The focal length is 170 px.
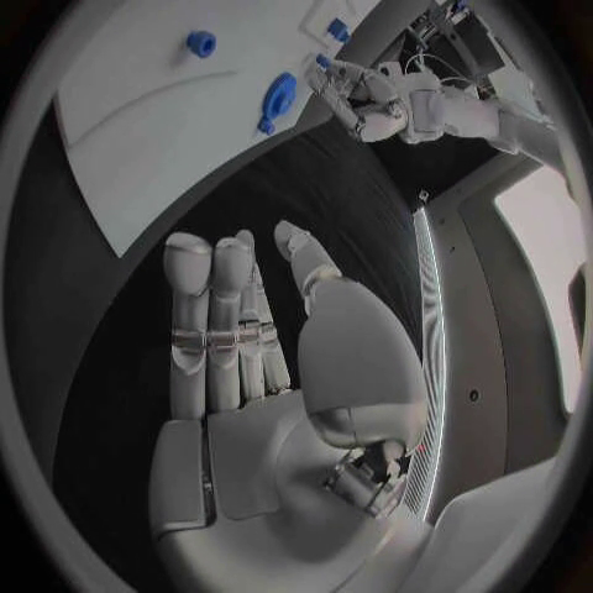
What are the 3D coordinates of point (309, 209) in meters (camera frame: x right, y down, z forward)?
(0.101, -0.392, 0.889)

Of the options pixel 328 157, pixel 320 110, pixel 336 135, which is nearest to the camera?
pixel 320 110

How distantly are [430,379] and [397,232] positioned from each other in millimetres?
1249

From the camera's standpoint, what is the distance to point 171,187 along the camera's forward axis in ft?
0.436

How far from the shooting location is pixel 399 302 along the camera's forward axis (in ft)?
4.013

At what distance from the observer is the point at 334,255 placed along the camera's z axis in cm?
90.9

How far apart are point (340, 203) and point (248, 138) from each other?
1011mm

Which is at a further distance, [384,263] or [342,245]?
[384,263]

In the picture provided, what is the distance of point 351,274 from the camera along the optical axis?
94.9cm

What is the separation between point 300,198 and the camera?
34.41 inches

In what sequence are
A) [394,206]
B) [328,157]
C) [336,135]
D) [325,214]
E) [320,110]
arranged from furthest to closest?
[394,206] → [336,135] → [328,157] → [325,214] → [320,110]

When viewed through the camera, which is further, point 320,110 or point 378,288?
point 378,288

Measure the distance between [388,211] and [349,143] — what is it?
75.5 cm

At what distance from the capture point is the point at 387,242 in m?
1.338

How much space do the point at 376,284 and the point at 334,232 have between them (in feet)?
1.417

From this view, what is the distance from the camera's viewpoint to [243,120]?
0.531 feet

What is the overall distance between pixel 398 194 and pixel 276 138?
259.0 centimetres

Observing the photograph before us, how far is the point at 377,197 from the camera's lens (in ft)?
4.897

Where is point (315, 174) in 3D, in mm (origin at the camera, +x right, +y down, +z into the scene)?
(163, -656, 1004)

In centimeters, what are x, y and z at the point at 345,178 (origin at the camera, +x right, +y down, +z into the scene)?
(44.6, -78.0, 120.6)

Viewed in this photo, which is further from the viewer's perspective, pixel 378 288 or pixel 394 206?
pixel 394 206

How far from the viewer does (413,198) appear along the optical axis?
2211mm

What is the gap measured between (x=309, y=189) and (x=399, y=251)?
1149 mm
